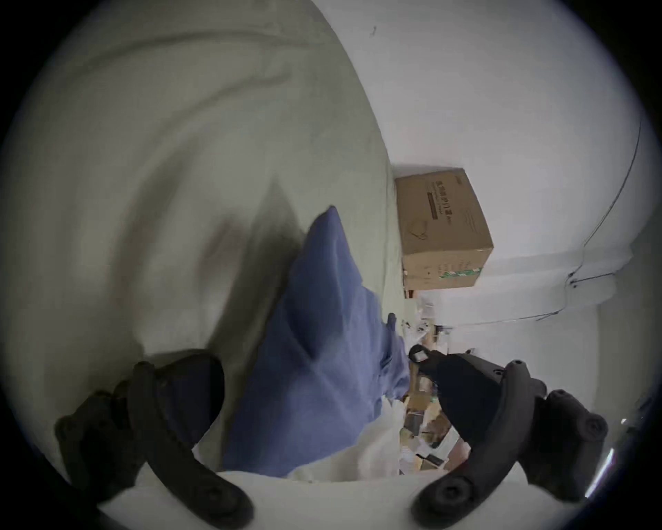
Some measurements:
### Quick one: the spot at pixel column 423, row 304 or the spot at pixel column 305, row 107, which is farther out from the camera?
spot at pixel column 423, row 304

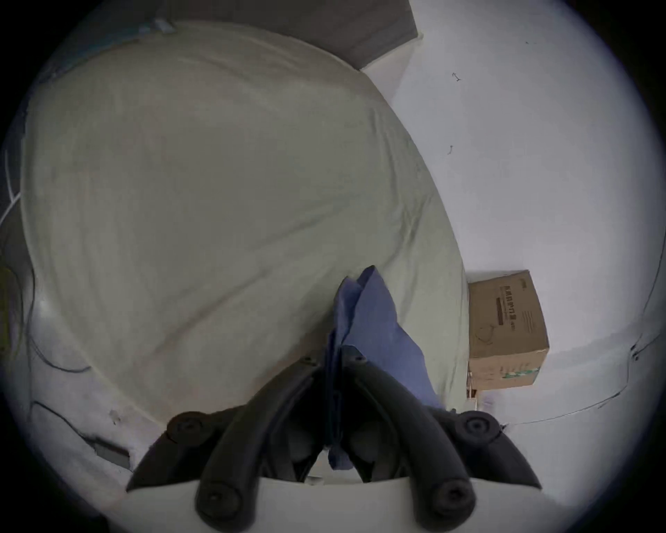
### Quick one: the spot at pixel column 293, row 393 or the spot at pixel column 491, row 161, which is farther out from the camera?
spot at pixel column 491, row 161

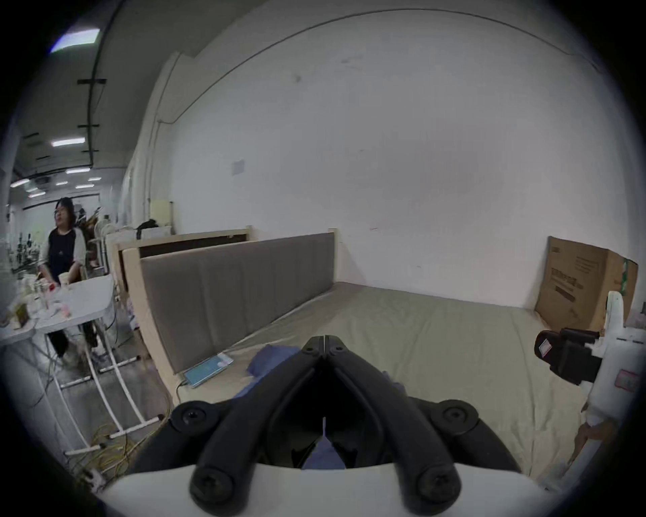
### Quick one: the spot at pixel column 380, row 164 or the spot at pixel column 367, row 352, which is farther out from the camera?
spot at pixel column 380, row 164

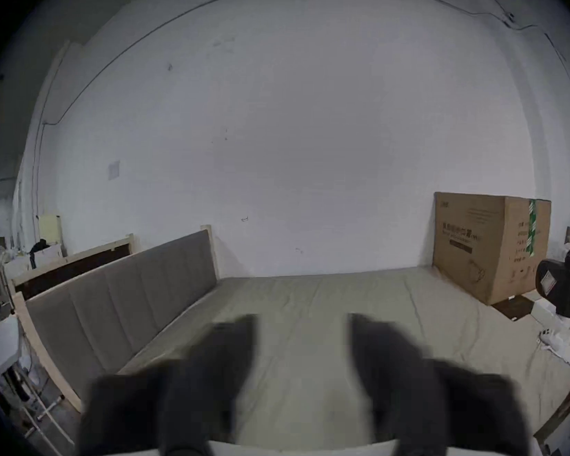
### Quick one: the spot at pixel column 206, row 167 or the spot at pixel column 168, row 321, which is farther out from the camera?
spot at pixel column 206, row 167

